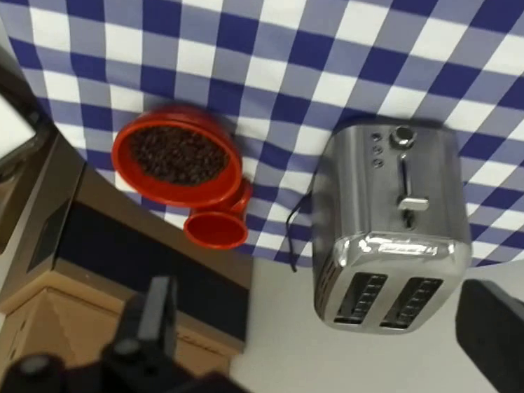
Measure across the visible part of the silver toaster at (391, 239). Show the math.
Physical size ≈ 26.3 cm
Endpoints: (391, 122), (391, 333)
Apparent size = 333 − 122 = 211 px
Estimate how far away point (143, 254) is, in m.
1.17
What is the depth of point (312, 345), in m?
1.16
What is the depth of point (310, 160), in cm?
68.7
